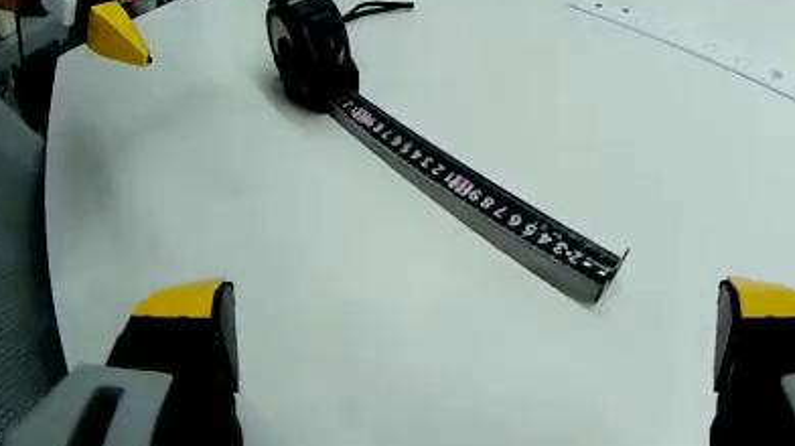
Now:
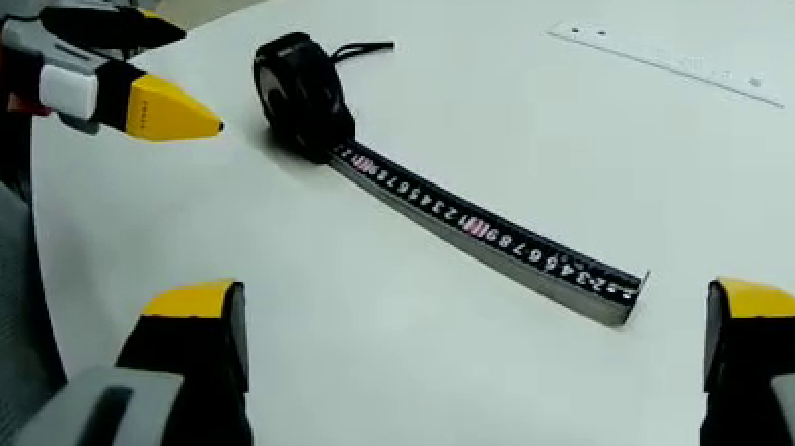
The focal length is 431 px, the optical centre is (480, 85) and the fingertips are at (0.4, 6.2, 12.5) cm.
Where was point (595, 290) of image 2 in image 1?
[570, 263]
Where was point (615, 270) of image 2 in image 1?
[594, 245]
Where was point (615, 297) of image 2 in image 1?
[590, 272]
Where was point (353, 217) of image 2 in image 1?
[347, 170]
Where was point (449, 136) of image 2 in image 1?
[453, 97]
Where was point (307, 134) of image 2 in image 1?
[310, 83]
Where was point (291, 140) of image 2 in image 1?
[295, 89]
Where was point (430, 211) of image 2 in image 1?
[419, 167]
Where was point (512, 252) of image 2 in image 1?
[492, 214]
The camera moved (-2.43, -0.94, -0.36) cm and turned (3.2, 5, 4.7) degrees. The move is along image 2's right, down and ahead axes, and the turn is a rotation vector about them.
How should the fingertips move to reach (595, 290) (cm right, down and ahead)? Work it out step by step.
In image 1: (570, 263)
Lens distortion: too large to triangulate
Depth ≈ 20.0 cm
Right of the camera ≈ 6.0 cm
Down from the camera ≈ 10.7 cm
From the fingertips = (right, down, depth) − fingertips = (6.0, 10.7, 20.0) − (0.4, 6.2, 12.5) = (5.6, 4.5, 7.5) cm
Is that point where the fingertips would close? no
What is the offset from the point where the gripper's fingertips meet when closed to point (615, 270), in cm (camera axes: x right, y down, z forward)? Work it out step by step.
In image 1: (594, 245)
Lens distortion: too large to triangulate
Depth ≈ 20.7 cm
Right of the camera ≈ 7.2 cm
Down from the camera ≈ 9.9 cm
From the fingertips = (right, down, depth) − fingertips = (7.2, 9.9, 20.7) − (0.4, 6.2, 12.5) = (6.8, 3.7, 8.2) cm
Is that point where the fingertips would close? no
